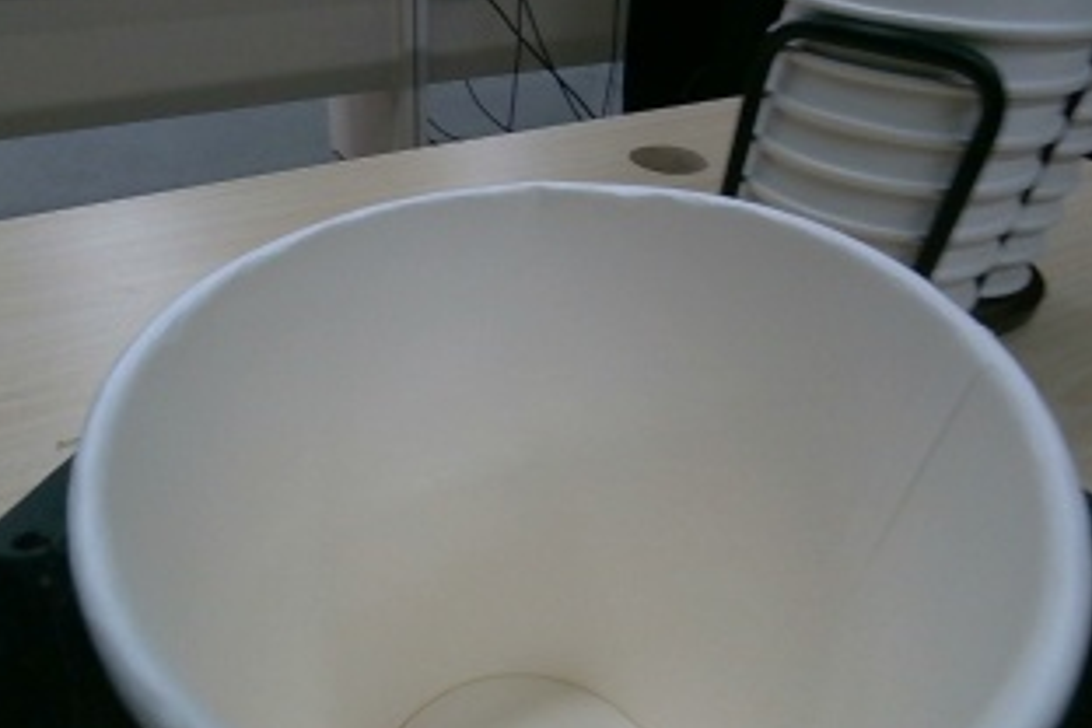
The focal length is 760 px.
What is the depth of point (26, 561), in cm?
6.7
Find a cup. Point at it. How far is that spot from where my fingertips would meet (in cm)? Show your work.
Where the fingertips would meet: pixel (526, 425), depth ≈ 11.4 cm
Cup: pixel (561, 481), depth ≈ 14.0 cm
Forward = object depth − fingertip depth = 14.0 − 11.4 = 2.6 cm
Right of the fingertips ≈ 0.9 cm
Down from the fingertips ≈ 1.2 cm
Total distance = √(forward² + right² + down²) = √(2.6² + 0.9² + 1.2²) = 3.0 cm
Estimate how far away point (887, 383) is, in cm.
8.6
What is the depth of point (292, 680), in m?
0.108
